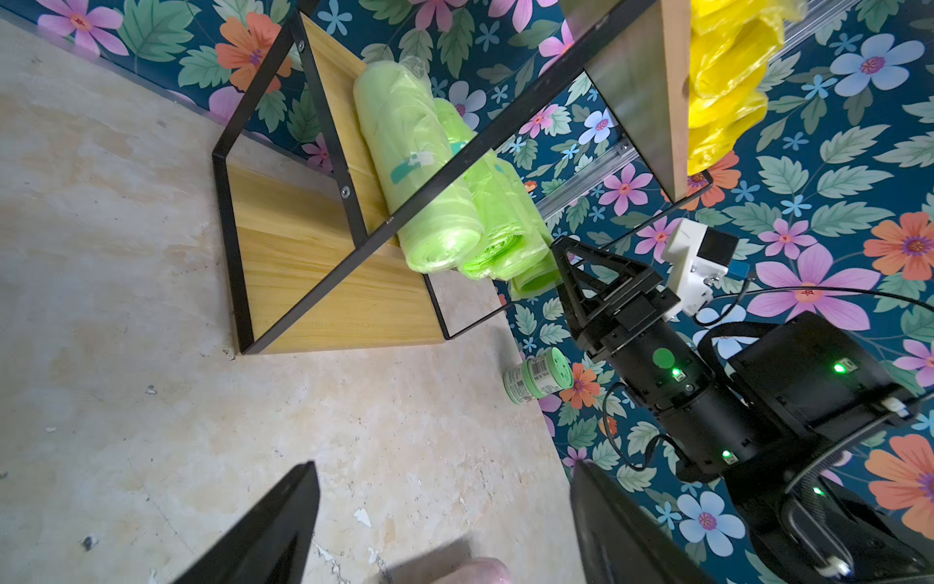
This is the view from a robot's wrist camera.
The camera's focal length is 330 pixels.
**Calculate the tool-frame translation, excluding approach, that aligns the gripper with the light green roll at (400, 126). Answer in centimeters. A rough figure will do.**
3 left and 8 up

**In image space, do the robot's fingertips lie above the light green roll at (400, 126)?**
no

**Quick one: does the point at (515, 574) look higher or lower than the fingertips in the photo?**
lower

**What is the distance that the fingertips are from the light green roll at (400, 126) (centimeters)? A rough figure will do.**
19

